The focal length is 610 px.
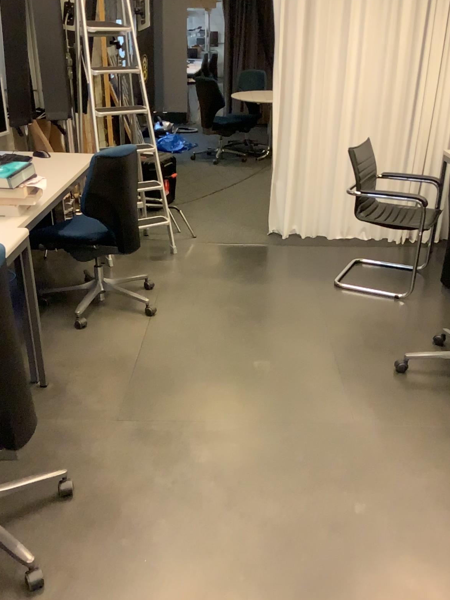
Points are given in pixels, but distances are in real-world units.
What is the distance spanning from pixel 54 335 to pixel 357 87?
273cm

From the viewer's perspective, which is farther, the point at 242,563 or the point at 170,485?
the point at 170,485

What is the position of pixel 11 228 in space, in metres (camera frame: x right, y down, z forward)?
(-0.82, -0.27, 2.37)

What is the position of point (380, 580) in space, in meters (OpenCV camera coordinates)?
(0.46, 0.82, 1.77)

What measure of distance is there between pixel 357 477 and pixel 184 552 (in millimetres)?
703

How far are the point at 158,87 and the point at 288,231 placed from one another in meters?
1.42

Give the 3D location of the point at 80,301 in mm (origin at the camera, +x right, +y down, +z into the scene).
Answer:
(-795, 6, 3394)

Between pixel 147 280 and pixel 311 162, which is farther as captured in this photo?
pixel 311 162

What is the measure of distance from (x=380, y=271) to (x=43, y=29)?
2.62 meters

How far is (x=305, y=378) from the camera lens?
284 cm

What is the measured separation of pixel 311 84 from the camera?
4310 mm

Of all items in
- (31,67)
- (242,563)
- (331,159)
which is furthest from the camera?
(331,159)

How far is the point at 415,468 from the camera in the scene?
2243 millimetres

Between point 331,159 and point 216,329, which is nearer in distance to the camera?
point 216,329

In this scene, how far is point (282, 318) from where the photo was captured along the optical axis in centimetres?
344

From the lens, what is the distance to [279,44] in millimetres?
4227

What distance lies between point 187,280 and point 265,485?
197 centimetres

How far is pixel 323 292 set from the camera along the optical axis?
12.4 ft

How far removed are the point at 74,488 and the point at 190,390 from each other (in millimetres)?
757

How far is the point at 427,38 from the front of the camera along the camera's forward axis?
4.17 m

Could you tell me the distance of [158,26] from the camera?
160 inches

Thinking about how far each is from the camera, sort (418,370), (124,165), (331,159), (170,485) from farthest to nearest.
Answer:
(331,159) > (124,165) > (418,370) > (170,485)

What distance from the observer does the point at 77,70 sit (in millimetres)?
3976
